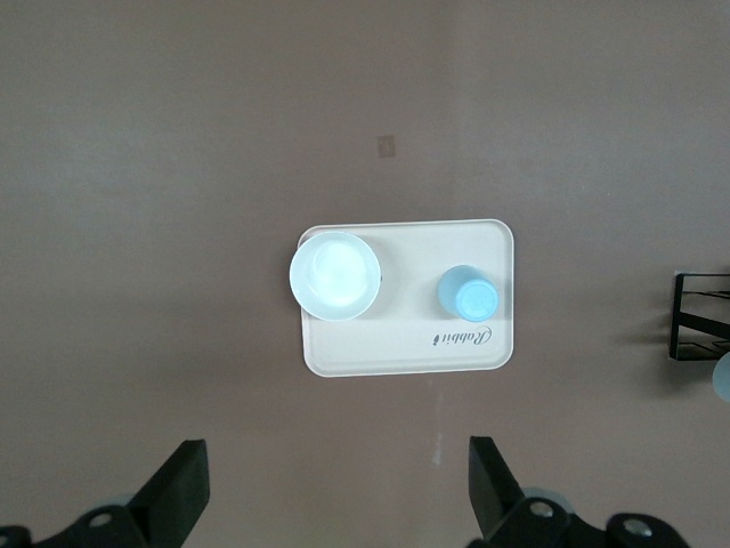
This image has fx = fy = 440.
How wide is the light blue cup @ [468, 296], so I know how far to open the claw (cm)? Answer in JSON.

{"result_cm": 6.4}

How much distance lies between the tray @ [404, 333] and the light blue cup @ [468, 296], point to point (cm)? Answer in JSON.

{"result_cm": 13.1}

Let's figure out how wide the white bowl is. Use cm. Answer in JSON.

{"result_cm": 12.0}

